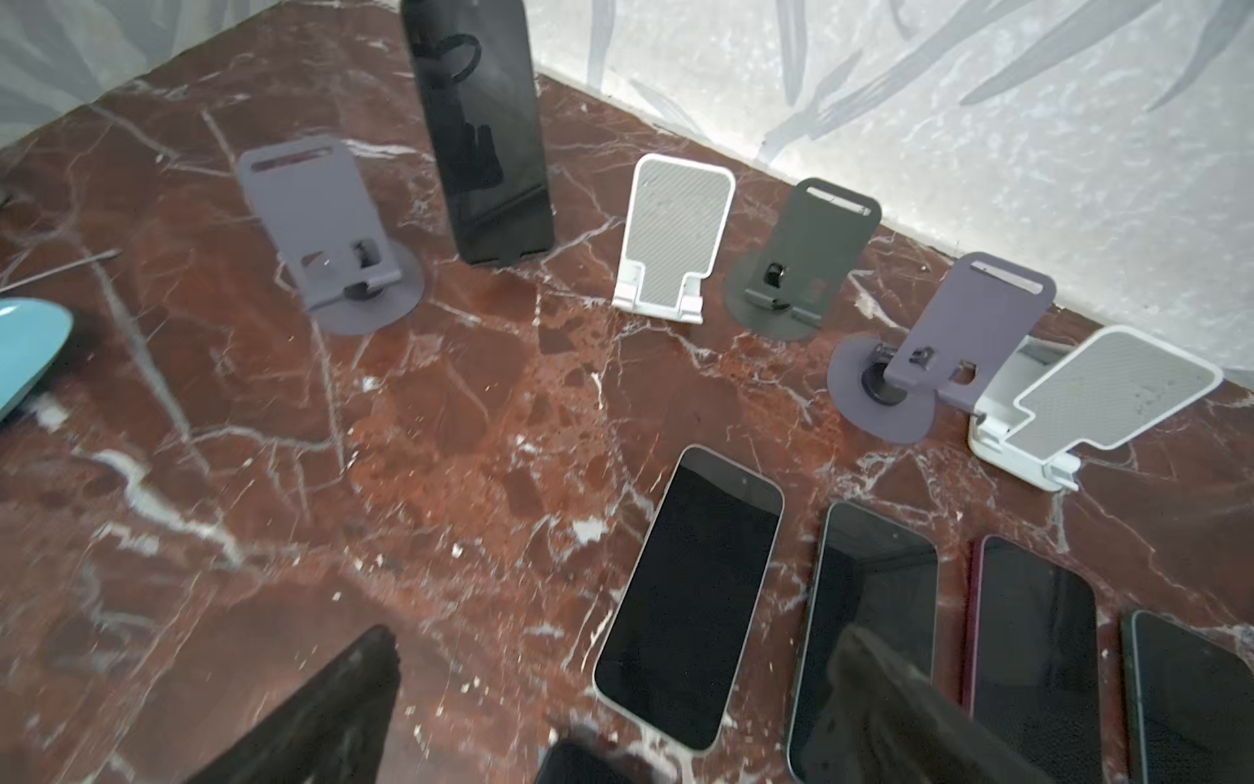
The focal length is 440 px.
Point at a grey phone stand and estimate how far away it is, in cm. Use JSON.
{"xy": [359, 279], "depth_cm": 28.5}
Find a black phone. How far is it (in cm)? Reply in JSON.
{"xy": [872, 589], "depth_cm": 26.6}
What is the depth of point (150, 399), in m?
0.278
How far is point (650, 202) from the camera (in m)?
0.295
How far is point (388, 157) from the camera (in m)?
0.393
